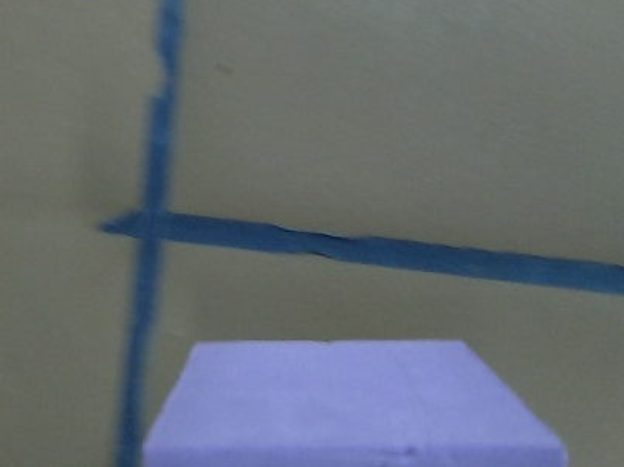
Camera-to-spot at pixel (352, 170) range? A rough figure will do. 25cm
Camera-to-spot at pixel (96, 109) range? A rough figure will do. 25cm
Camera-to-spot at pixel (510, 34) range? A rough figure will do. 25cm
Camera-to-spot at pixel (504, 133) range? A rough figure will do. 25cm
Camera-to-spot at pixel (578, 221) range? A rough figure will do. 25cm
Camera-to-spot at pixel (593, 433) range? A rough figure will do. 25cm
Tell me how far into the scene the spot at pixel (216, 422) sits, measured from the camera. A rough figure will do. 10cm
